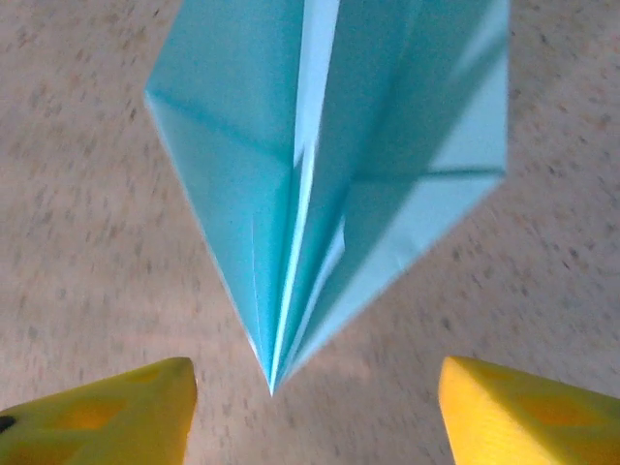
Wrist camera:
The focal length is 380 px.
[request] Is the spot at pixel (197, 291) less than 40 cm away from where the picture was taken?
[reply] Yes
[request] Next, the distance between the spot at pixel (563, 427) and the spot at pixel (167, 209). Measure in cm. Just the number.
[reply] 14.7
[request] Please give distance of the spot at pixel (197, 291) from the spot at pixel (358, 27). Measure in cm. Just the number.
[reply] 12.1
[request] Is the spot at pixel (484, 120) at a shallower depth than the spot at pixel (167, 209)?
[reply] Yes
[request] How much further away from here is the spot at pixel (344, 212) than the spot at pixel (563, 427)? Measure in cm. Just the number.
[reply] 8.0
